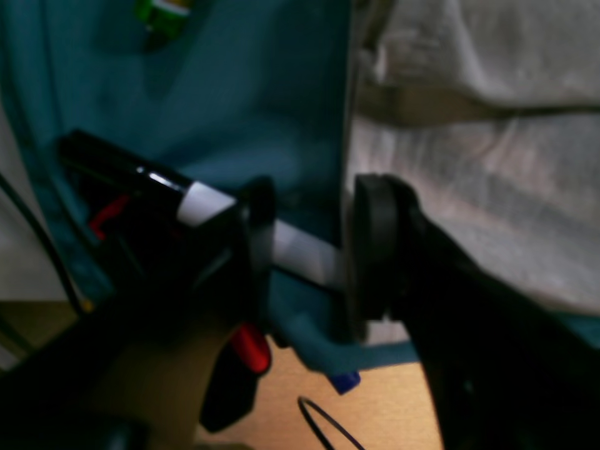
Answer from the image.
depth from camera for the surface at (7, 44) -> Roughly 4.9 inches from the viewpoint.
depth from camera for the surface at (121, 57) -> Roughly 5.0 inches from the viewpoint.
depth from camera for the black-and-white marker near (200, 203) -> Roughly 4.9 inches from the viewpoint.
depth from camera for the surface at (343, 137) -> Roughly 5.0 inches from the viewpoint.
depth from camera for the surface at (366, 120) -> Roughly 4.8 inches from the viewpoint.
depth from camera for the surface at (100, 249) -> Roughly 5.0 inches from the viewpoint.
